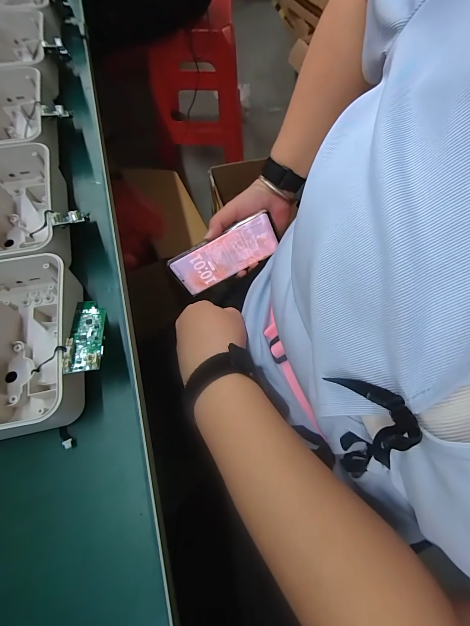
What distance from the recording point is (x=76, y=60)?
400 mm

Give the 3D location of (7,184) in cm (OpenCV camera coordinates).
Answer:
(-23.2, -13.2, 29.5)

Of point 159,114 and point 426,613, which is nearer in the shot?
point 426,613

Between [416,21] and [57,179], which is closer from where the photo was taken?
[416,21]

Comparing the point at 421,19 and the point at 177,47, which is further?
the point at 177,47

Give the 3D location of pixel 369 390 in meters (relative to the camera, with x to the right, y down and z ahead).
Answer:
(0.070, 0.040, 0.151)

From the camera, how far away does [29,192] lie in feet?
0.898

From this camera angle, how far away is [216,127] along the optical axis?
3.741 feet

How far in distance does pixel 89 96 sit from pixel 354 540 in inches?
20.76

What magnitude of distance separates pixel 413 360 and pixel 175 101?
63.64 inches

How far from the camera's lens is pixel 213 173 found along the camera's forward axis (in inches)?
33.15

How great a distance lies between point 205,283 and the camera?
0.448 meters

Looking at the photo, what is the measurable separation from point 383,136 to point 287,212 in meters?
0.250

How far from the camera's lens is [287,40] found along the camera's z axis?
1.491m

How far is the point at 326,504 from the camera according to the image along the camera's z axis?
0.177m

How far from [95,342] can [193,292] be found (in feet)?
0.821

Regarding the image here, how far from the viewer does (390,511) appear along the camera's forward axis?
21.3 centimetres

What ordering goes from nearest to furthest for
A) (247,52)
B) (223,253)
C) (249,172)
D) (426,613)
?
(426,613) < (223,253) < (249,172) < (247,52)

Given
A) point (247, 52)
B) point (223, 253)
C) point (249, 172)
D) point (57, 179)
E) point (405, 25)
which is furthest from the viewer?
point (247, 52)

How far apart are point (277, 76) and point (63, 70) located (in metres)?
1.435

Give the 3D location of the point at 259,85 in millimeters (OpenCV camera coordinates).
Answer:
(117, -1108, 1406)

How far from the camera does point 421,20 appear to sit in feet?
0.507

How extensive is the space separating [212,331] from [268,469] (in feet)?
0.453
